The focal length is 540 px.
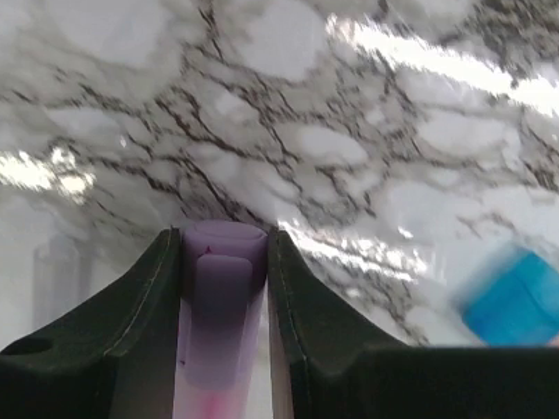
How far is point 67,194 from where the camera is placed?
5.58 inches

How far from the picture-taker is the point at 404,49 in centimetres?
14.4

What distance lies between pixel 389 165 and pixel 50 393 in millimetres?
122

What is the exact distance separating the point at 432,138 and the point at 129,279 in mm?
93

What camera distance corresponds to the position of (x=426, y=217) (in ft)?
0.535

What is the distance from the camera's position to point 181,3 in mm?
129

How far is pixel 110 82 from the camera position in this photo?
13.3 cm

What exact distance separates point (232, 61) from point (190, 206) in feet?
0.133

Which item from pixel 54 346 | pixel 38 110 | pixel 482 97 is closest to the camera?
pixel 54 346

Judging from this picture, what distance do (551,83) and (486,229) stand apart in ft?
0.151

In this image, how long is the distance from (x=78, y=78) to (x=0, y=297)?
0.216 feet

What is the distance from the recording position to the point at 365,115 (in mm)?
148

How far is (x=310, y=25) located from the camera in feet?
0.450

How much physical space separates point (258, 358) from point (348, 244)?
45 millimetres

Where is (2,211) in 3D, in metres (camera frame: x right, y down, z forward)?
(-0.074, 0.001, 0.140)

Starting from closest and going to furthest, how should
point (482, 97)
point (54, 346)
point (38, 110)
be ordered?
1. point (54, 346)
2. point (38, 110)
3. point (482, 97)

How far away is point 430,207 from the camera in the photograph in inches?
6.38

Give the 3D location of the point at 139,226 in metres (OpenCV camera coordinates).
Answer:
(-0.039, 0.005, 0.148)

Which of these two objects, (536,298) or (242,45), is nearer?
(242,45)

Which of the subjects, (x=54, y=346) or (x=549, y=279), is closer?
(x=54, y=346)

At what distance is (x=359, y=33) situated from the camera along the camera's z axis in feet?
0.459

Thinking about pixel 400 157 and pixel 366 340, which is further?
pixel 400 157

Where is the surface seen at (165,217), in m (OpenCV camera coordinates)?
(-0.031, 0.002, 0.149)
